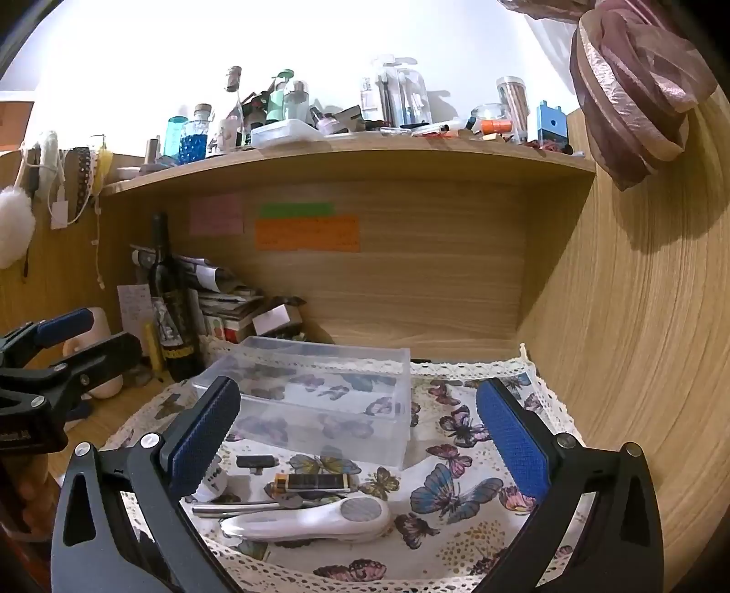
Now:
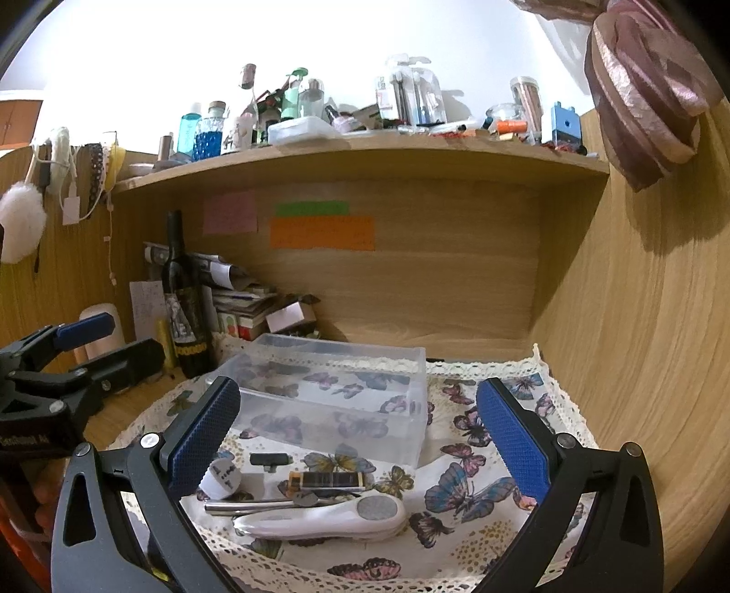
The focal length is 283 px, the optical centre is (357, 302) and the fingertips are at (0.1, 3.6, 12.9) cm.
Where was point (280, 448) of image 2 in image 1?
[266, 450]
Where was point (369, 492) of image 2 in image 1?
[354, 493]
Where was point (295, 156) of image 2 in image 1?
[278, 158]
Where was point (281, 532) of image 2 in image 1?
[267, 533]
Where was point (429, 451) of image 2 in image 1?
[415, 452]
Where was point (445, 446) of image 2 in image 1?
[431, 447]
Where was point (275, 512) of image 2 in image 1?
[261, 514]
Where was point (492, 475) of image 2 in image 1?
[479, 476]
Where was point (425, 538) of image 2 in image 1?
[411, 540]
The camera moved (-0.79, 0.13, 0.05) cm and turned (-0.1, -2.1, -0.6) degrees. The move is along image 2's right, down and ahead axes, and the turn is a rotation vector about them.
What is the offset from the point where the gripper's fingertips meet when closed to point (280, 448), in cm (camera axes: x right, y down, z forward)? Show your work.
Match in image 1: (266, 450)
Lens distortion: too large to triangulate
Estimated depth ≈ 29.4 cm
Right of the camera ≈ -9.2 cm
Down from the camera ≈ 17.3 cm
From the fingertips = (right, down, depth) - fingertips = (-9.2, 17.3, 29.4) - (0.1, 3.6, 12.9) = (-9.3, 13.7, 16.5) cm
Is that point where the fingertips would close? no
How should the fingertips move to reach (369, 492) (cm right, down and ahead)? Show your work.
Match in image 1: (354, 493)
Lens distortion: too large to triangulate
Estimated depth ≈ 23.8 cm
Right of the camera ≈ 1.1 cm
Down from the camera ≈ 19.1 cm
From the fingertips = (right, down, depth) - fingertips = (1.1, 19.1, 23.8) - (0.1, 3.6, 12.9) = (1.0, 15.5, 10.9) cm
Is that point where the fingertips would close? no
